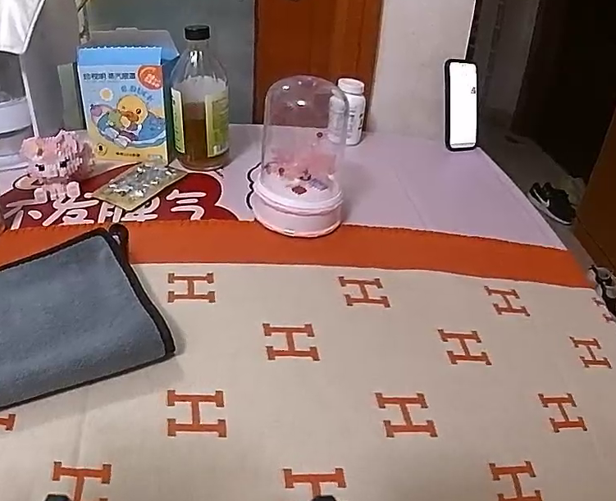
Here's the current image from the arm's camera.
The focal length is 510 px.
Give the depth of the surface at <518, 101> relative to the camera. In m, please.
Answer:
3.198
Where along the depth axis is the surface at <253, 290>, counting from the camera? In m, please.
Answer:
0.498
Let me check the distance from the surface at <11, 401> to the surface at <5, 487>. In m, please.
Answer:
0.076
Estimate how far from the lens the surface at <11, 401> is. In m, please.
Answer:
0.341
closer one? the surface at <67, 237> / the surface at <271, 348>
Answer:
surface at <271, 348>
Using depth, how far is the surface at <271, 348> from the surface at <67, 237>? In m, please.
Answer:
0.278
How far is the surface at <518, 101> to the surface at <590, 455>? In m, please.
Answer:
3.300
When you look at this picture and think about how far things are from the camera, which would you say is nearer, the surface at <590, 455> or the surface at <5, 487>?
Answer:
surface at <5, 487>
